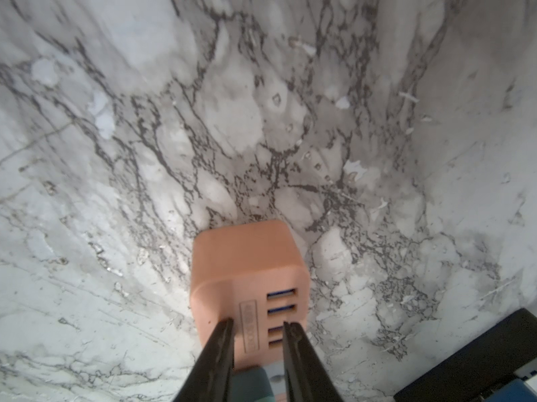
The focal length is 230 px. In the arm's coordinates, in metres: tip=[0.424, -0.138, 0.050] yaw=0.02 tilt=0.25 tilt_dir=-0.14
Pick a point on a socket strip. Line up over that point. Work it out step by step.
Socket strip: pixel (245, 257)
Going straight down, the gripper lands at: (254, 324)
Offset right in the picture ≈ -0.001 m
Offset up in the picture ≈ 0.028 m
Picture right, in the arm's axes = (cos(yaw), sin(yaw)) = (cos(0.02), sin(0.02)) = (1.000, 0.020)
Picture up, in the arm's axes = (-sin(yaw), cos(yaw)) = (-0.020, 1.000)
Move = offset right × picture right + offset up × picture up = -0.001 × (1.000, 0.020) + 0.028 × (-0.020, 1.000) = (-0.002, 0.028) m
Target = tip + move = (0.424, -0.138) + (-0.002, 0.028) = (0.422, -0.110) m
Distance to move = √((-0.002)² + 0.028²) = 0.028 m
Lined up before moving (within 0.02 m)? 0.028 ≥ 0.02, so no
